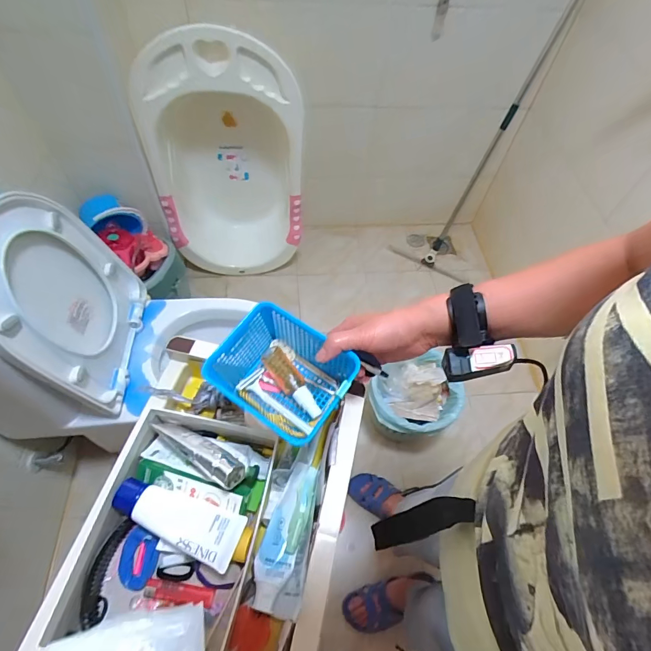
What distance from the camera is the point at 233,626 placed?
0.44 metres

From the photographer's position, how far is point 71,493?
3.814 feet

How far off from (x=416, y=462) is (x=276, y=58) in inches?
51.05

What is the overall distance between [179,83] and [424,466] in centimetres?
136.8

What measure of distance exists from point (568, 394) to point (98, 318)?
3.142 feet

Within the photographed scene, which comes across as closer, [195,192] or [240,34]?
[240,34]

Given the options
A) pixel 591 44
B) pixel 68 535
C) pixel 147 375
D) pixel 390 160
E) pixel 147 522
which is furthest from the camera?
pixel 390 160

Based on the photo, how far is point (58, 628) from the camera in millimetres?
388

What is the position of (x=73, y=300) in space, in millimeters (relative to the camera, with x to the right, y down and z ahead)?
(-555, -56, 848)

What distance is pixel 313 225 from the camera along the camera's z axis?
1843 mm

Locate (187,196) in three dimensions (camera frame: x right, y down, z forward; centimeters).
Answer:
(-56.4, -52.7, 157.3)

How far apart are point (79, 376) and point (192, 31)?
2.904 ft

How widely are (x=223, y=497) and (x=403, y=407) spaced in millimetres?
781

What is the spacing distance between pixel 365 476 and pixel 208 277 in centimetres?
102.4

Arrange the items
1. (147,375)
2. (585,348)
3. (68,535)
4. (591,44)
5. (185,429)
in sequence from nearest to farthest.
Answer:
(585,348)
(185,429)
(147,375)
(68,535)
(591,44)

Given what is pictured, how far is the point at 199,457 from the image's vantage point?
450mm

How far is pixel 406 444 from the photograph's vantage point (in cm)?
129.2

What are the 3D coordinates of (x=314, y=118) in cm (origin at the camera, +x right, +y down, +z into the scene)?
(-3.9, -72.4, 134.4)

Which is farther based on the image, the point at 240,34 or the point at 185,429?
the point at 240,34

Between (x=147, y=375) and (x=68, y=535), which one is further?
(x=68, y=535)

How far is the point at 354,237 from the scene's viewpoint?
1.85 metres

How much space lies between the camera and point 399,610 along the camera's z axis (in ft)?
3.42

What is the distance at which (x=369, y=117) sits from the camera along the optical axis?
60.19 inches
